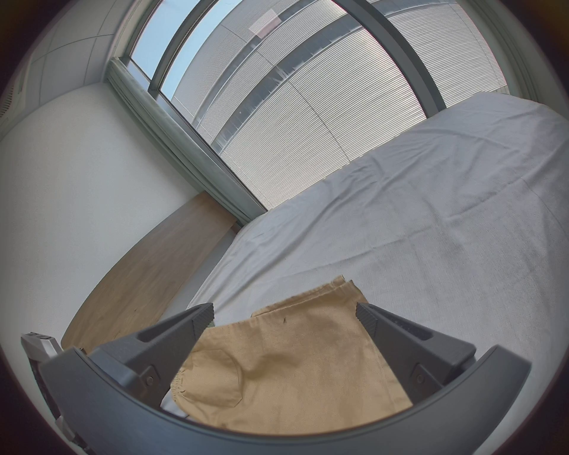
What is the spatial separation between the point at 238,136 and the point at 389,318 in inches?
48.11

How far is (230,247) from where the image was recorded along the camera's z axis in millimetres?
1085

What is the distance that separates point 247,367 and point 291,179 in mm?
1052

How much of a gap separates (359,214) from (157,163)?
4.971 ft

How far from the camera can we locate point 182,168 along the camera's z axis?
110.9cm

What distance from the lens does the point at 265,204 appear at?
125.2 centimetres

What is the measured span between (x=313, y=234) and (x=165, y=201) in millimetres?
1138

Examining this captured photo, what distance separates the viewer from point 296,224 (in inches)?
24.34

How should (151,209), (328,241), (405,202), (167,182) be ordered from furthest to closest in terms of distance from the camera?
(167,182) > (151,209) > (328,241) > (405,202)

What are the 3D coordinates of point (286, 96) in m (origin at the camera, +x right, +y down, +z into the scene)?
(0.014, -0.791, 0.752)

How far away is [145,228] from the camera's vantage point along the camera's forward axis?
2.666 feet

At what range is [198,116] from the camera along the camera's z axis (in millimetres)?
967

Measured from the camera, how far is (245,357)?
8.50 inches

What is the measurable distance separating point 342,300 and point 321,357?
92 millimetres

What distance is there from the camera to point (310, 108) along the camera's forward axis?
0.764 metres

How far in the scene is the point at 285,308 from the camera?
0.254 meters

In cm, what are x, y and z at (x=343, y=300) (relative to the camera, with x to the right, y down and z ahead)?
(9.2, 11.3, 21.6)

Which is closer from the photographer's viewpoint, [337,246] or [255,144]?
[337,246]

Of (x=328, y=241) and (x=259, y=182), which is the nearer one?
(x=328, y=241)

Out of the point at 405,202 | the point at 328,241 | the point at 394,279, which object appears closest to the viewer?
the point at 394,279

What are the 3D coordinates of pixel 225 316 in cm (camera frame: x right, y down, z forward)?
(-18.8, 28.8, 44.0)

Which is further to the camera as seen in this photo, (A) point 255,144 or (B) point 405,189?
(A) point 255,144

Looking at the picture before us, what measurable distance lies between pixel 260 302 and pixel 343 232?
28.3 centimetres
